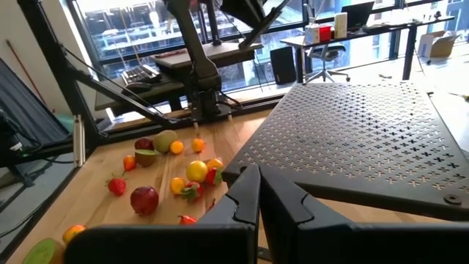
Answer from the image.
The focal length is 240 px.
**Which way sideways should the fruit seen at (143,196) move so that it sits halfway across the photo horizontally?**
Right.

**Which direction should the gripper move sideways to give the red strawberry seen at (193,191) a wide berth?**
Right.

